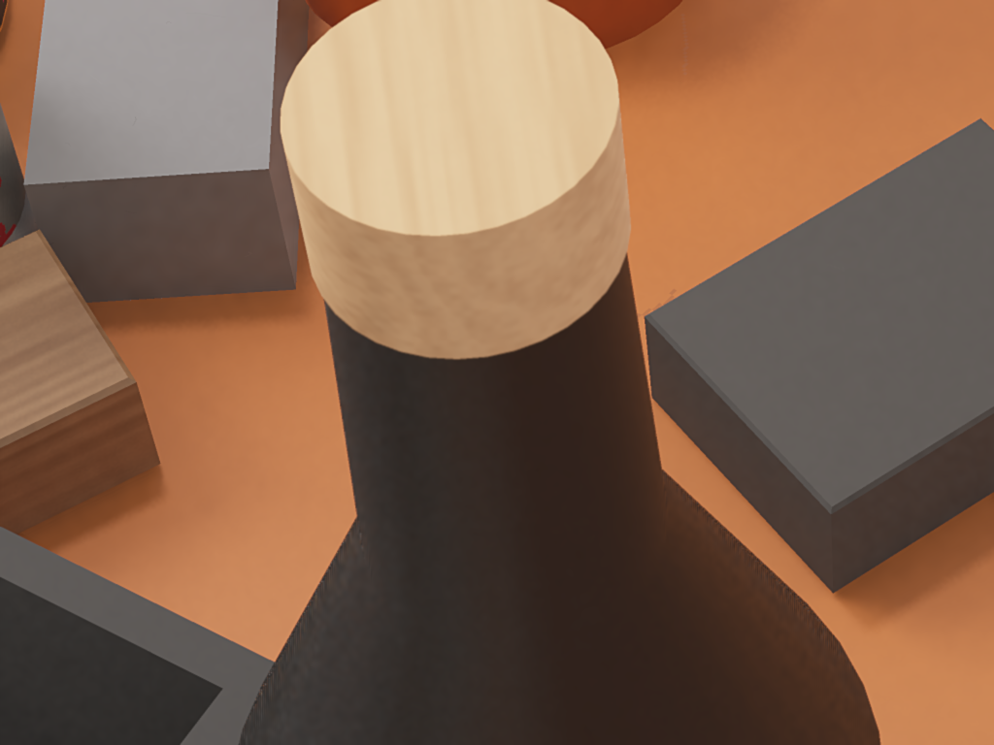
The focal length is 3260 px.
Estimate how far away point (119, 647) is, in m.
0.534
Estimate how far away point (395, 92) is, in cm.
28.9
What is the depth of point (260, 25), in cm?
66.6
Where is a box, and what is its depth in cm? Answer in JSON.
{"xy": [850, 363], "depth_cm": 61.1}
